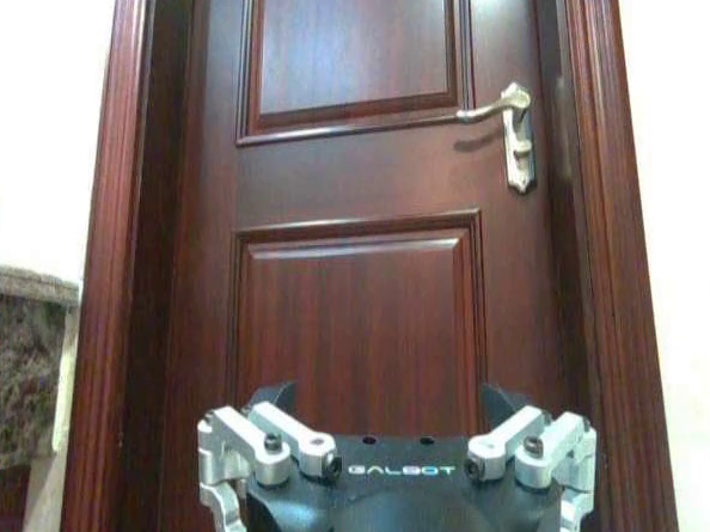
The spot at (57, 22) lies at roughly 76 cm from the camera.
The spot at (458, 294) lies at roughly 63 cm from the camera.
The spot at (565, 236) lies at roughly 57 cm from the camera.
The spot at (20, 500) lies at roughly 62 cm from the camera.
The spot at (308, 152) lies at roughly 72 cm from the camera.
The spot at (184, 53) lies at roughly 79 cm from the camera.
